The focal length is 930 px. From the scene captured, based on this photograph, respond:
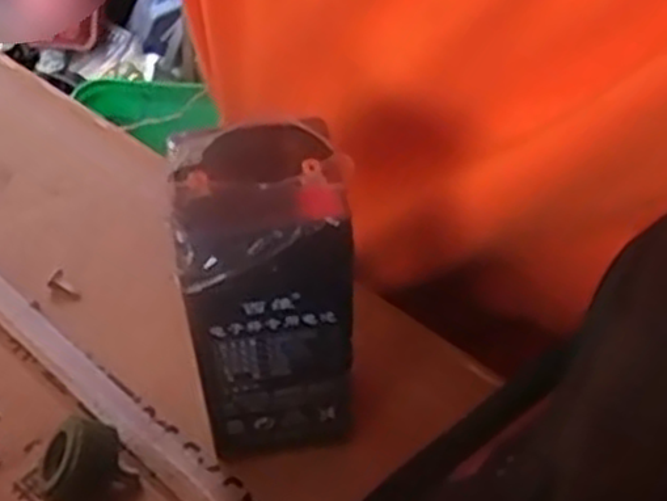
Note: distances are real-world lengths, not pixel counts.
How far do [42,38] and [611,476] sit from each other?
185.5cm

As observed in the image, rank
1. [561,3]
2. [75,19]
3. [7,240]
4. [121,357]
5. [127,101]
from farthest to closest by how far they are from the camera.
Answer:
1. [75,19]
2. [127,101]
3. [7,240]
4. [121,357]
5. [561,3]

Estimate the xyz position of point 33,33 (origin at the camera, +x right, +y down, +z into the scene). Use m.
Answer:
(-0.609, -0.440, 1.892)

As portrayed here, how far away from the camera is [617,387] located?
24.4 cm

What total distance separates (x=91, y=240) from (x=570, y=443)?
216 millimetres

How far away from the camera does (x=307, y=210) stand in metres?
0.246

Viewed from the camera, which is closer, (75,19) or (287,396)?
(287,396)

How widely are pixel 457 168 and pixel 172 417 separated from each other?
0.426ft

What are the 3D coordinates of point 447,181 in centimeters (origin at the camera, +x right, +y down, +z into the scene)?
(3.7, -2.3, 30.6)

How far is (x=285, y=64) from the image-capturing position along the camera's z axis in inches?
13.66

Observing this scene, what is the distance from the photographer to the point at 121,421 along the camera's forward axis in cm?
32.3

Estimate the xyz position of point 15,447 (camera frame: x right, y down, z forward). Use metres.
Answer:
(-0.109, 0.067, 0.318)

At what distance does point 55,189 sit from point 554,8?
0.245 meters

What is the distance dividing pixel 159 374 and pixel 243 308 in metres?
0.089

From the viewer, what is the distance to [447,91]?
0.931 feet

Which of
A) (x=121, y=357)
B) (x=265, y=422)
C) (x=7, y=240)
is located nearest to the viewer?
(x=265, y=422)

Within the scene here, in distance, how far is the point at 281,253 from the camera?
0.246 metres

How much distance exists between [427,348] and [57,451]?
132 millimetres

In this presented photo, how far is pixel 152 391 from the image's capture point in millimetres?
332

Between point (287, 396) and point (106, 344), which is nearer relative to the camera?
point (287, 396)

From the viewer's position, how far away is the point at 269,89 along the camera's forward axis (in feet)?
1.226

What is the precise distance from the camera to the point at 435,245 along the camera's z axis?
32.7 centimetres

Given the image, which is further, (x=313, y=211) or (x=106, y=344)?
(x=106, y=344)
